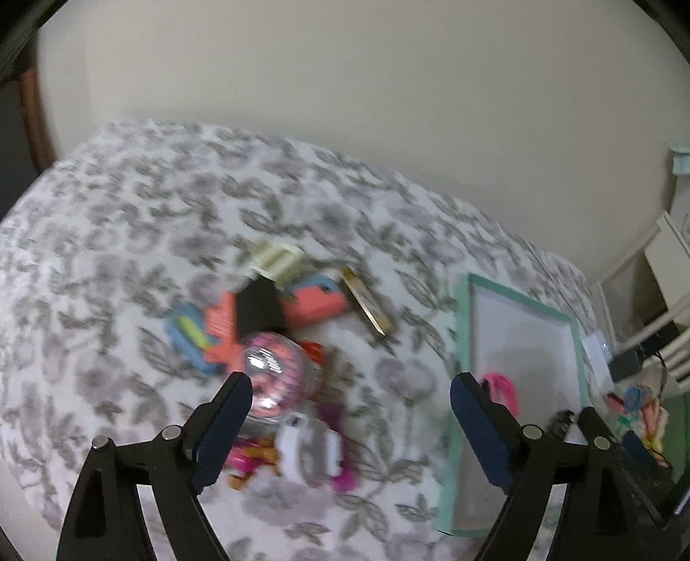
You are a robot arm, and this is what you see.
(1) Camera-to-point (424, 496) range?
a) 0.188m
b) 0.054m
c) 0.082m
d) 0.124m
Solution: a)
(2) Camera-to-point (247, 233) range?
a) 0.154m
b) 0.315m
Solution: b)
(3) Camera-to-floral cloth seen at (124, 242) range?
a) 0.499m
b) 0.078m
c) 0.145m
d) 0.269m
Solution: d)
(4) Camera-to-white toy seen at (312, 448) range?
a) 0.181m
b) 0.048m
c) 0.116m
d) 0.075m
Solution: a)
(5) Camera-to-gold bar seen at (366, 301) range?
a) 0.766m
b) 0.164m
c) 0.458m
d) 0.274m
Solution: d)
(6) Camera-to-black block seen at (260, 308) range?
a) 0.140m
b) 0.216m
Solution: b)
